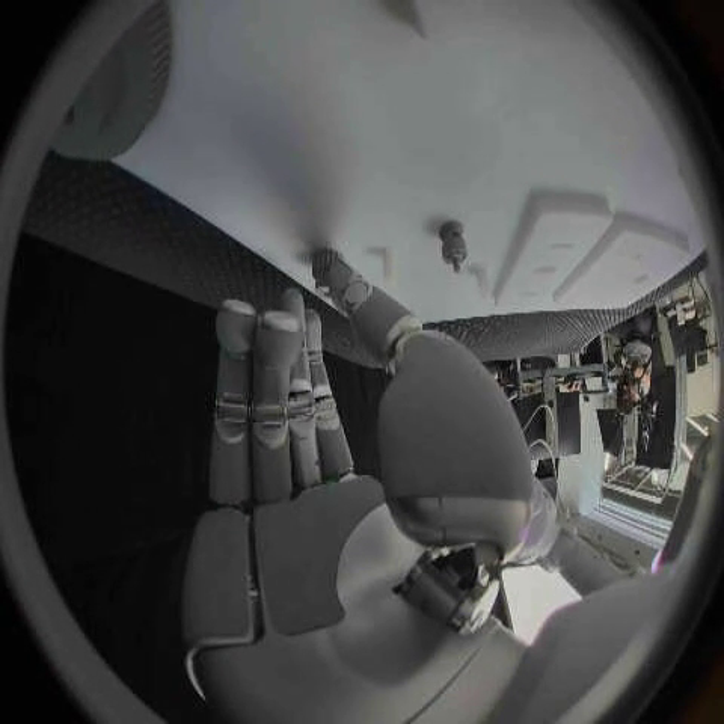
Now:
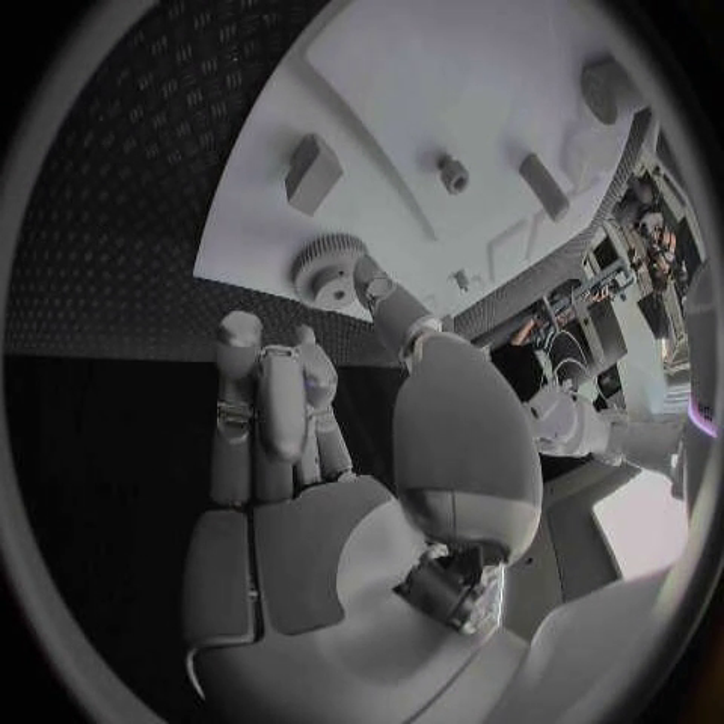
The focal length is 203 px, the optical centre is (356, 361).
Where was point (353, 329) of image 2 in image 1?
[228, 256]
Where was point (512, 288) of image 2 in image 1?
[506, 328]
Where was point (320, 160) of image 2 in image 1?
moved
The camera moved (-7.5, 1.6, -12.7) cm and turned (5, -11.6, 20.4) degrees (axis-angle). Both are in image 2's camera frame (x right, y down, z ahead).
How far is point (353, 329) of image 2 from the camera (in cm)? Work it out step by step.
Match in image 1: (228, 256)
Lens distortion: too large to triangulate
Depth by eye: about 26.9 cm
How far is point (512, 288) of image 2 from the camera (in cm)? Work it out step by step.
Match in image 1: (506, 328)
Lens distortion: too large to triangulate
Depth by eye: about 34.6 cm
